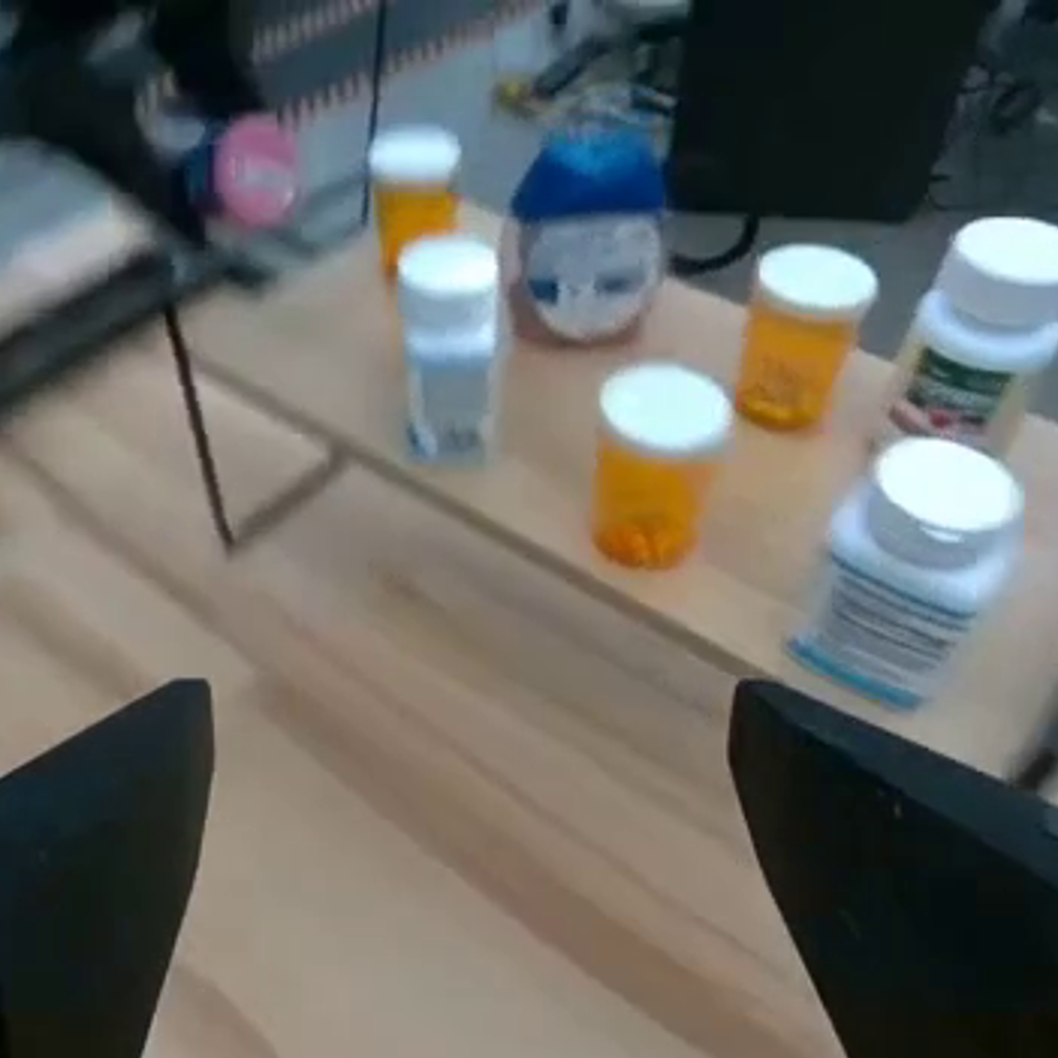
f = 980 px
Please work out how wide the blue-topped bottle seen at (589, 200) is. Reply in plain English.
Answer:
About 68 mm across.
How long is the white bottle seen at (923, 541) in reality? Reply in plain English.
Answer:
Maybe 86 mm.
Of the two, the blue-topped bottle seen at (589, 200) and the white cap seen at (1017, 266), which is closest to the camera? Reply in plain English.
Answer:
The white cap, it seems.
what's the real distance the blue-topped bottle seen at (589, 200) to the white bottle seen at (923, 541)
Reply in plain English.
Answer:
I get 211 mm.
